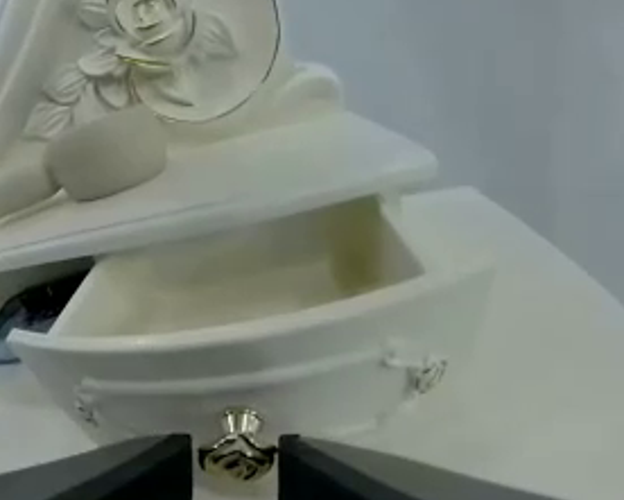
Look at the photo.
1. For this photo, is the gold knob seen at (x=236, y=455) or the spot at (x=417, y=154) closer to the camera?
the gold knob seen at (x=236, y=455)
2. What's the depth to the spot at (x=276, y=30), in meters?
approx. 0.210m
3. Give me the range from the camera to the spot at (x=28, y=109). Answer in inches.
approx. 7.9in
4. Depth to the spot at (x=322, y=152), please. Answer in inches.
approx. 6.7in
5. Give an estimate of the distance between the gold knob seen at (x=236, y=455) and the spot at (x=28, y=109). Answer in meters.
approx. 0.285m
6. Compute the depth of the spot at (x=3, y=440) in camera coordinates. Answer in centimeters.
approx. 13.5cm
